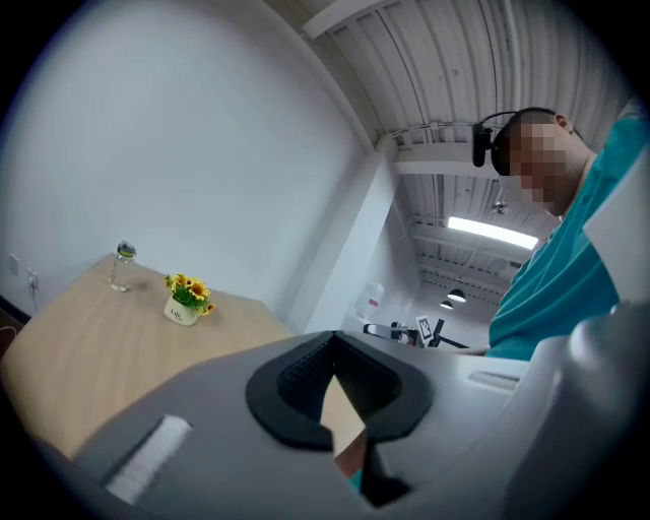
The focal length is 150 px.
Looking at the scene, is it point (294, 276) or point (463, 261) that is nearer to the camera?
point (294, 276)

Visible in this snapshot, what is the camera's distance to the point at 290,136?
0.904 m

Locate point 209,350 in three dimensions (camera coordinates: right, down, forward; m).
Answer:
(-0.378, 0.297, 0.380)

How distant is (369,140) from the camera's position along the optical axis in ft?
4.446

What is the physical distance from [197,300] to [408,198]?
316.2 cm

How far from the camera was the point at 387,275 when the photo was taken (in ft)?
9.528

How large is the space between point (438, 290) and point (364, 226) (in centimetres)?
465.0

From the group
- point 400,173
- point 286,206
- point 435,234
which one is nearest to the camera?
point 286,206

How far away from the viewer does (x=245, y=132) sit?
70.0 cm

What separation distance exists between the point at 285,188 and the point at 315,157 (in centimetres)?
38.3

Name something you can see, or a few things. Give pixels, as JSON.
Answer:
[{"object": "flower pot", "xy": [181, 314]}]

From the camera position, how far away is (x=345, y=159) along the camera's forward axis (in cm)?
134.8

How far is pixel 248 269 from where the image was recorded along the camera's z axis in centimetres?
96.7

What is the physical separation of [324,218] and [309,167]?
0.460 meters

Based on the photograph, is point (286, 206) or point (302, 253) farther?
point (302, 253)

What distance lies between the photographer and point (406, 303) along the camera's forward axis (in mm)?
4607

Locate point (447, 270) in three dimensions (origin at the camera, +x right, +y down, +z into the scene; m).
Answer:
(3.587, 0.349, 3.889)

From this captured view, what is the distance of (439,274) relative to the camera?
4410 millimetres
